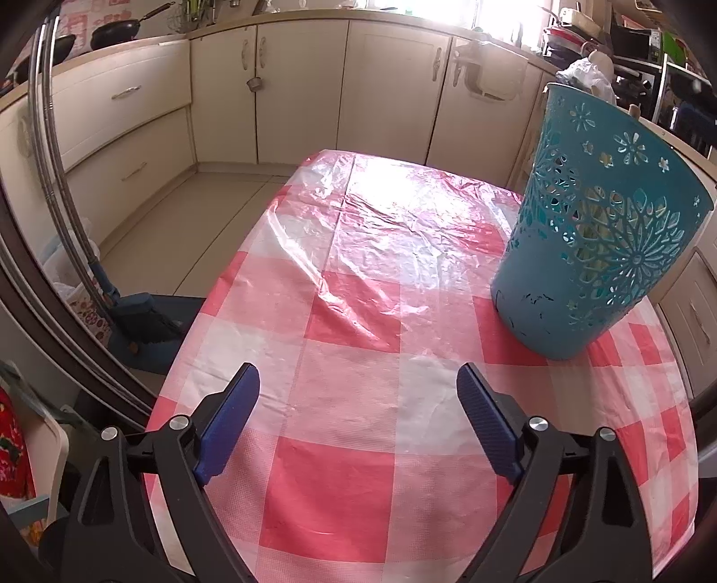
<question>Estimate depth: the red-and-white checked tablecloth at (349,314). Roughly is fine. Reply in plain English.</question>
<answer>Relative to the camera, the red-and-white checked tablecloth at (349,314) sits at a depth of 0.17 m.</answer>
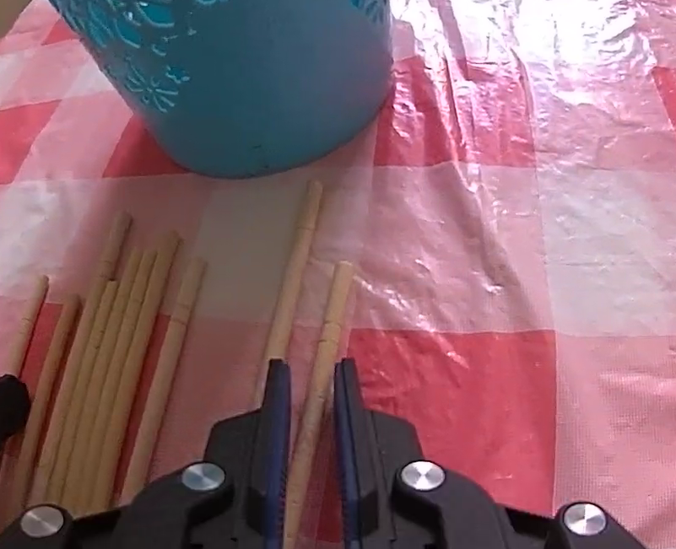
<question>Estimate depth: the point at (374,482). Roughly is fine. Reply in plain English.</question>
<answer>Relative to the camera, the point at (374,482) sits at a depth of 0.08 m.</answer>
